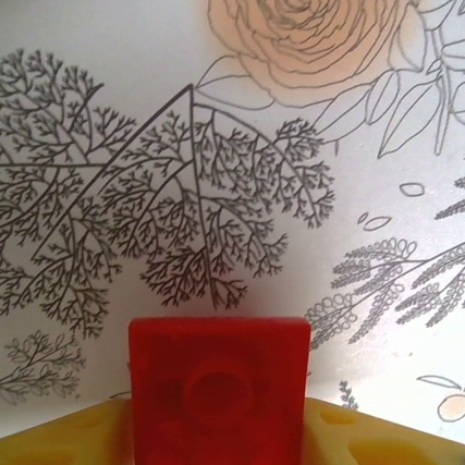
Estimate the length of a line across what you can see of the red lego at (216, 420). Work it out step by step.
True span ≈ 3.3 cm
Edges: (133, 420), (302, 420)
Apparent span = 302 − 133 = 169 px
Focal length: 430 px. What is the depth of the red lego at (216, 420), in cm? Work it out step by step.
Distance = focal length × true span ÷ apparent span = 430 × 3.3 ÷ 169 = 8.4 cm
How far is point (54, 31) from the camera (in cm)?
8.1
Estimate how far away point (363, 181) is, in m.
0.091
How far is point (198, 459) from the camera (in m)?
0.081
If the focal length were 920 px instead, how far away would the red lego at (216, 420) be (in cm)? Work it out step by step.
Distance = focal length × true span ÷ apparent span = 920 × 3.3 ÷ 169 = 18.0 cm
